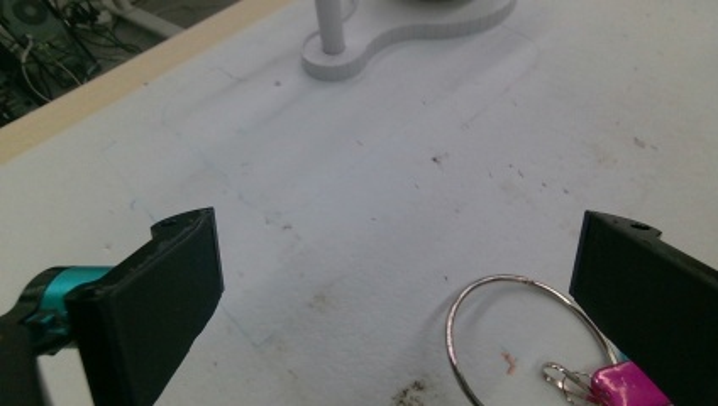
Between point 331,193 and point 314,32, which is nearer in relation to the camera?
point 331,193

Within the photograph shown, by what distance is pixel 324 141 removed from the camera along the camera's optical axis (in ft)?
0.927

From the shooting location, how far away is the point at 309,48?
323 mm

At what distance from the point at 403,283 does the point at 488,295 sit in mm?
49

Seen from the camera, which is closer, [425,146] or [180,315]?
[180,315]

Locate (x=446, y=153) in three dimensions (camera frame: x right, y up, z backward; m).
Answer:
(0.063, 0.037, -0.269)

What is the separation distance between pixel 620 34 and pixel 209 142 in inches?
14.63

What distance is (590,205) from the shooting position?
23.9cm

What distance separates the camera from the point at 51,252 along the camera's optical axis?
0.804 feet

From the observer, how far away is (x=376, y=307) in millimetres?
212

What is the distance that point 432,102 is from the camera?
298 millimetres

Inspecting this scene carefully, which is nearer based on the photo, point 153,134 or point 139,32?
point 153,134

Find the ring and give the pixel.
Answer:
[517, 339]

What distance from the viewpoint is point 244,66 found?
1.104 feet

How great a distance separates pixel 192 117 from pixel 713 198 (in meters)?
0.380

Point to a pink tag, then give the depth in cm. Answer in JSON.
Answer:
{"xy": [625, 384], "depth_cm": 17.7}

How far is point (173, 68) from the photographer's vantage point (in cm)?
34.2

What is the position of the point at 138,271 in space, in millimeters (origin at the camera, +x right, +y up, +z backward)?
(-38, -12, -62)

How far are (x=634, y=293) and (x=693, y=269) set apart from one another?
0.013 metres
